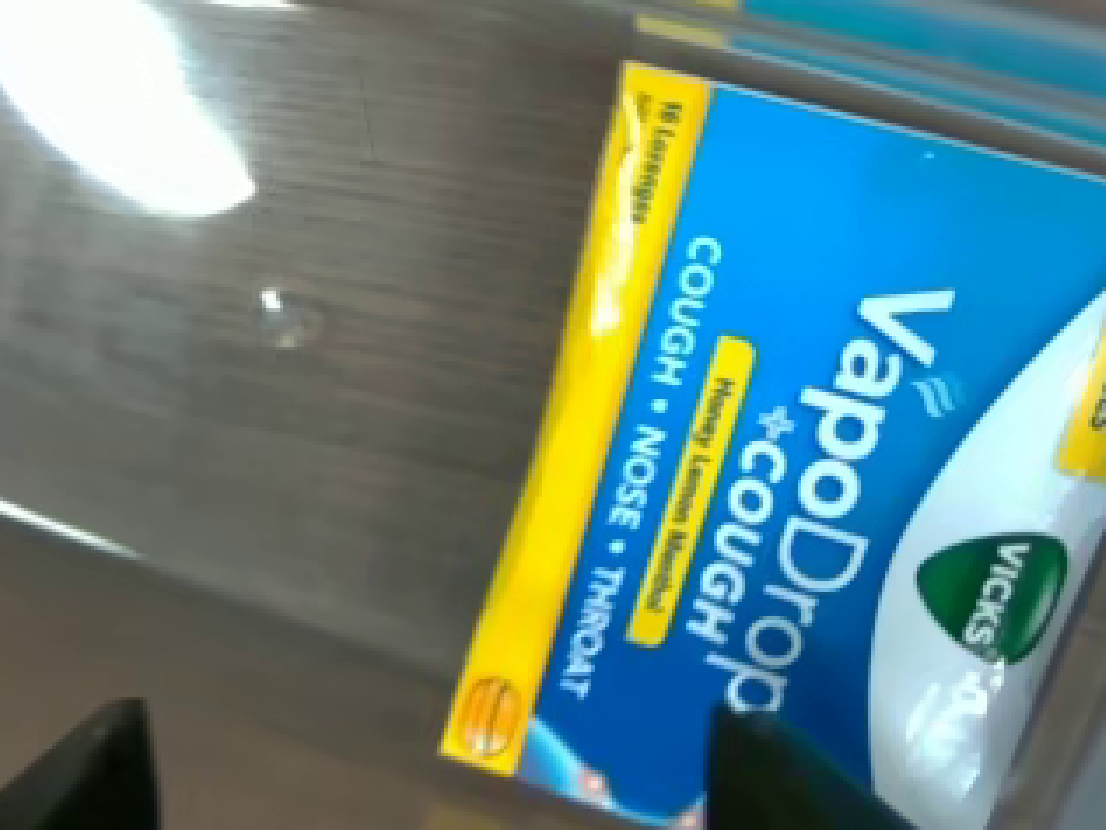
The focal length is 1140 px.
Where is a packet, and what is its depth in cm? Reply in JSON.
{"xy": [887, 306], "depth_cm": 15.1}
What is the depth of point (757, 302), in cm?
15.5
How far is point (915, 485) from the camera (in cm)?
15.4
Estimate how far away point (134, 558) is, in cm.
22.6
